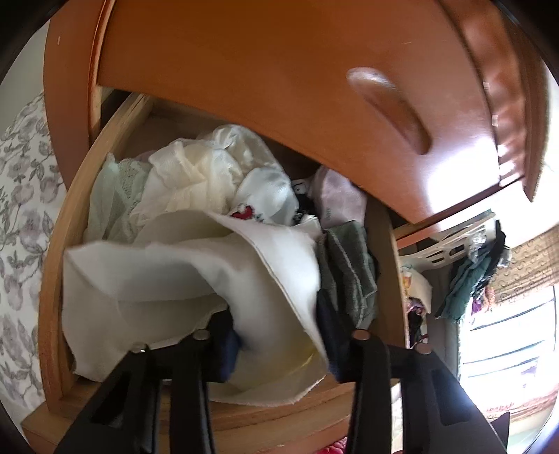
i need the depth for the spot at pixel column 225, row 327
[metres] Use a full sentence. The camera is separated from the spot at pixel column 225, row 327 by 0.085 m.
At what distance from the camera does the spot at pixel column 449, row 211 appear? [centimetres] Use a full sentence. The z-distance from the camera to the spot at pixel column 449, row 211 is 22.4 cm.
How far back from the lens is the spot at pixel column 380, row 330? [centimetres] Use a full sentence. The camera is separated from the spot at pixel column 380, row 330 by 26.8 cm.
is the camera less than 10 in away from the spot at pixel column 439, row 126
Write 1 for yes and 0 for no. 1
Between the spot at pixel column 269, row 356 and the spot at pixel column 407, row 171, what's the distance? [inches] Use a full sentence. The distance from the spot at pixel column 269, row 356 to the spot at pixel column 407, row 171 is 7.3 in.
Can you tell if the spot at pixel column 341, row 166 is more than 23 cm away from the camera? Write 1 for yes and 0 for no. 0
